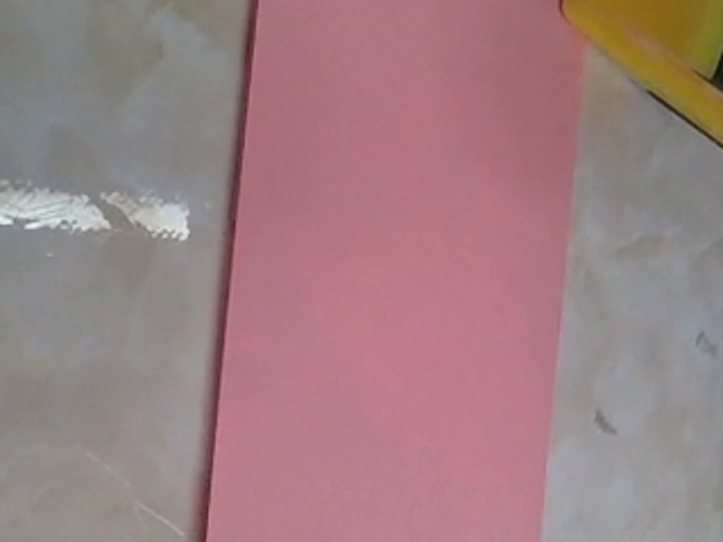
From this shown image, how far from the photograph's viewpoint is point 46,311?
12.6cm

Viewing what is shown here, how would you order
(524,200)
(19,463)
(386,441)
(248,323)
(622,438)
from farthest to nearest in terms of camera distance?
(622,438), (524,200), (386,441), (248,323), (19,463)

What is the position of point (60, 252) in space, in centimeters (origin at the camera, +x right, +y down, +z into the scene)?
(-4.4, -0.3, 12.7)

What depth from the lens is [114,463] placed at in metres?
0.137

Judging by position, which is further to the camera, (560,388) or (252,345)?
(560,388)

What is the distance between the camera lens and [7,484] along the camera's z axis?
0.411 ft

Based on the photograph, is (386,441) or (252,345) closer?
(252,345)

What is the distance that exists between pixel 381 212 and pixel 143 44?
0.193ft

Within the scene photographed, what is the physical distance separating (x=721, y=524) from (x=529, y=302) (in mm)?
135

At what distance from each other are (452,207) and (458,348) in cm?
3.0

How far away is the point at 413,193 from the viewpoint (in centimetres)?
17.8

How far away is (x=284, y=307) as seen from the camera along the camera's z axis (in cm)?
15.8

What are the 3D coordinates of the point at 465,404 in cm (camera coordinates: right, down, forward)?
(2.2, 2.9, 19.8)

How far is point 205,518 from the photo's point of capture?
0.497 ft

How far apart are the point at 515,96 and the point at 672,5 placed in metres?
0.059

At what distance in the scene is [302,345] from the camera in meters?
0.163

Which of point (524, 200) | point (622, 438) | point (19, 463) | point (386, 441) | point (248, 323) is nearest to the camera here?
point (19, 463)

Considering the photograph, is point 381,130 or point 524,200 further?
point 524,200

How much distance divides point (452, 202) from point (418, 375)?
0.036 meters

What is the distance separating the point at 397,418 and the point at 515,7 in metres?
0.089

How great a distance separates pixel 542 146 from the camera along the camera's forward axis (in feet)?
0.675

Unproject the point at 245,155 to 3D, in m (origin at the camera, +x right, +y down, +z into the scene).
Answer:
(-0.019, -0.019, 0.149)

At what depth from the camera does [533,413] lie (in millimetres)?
215
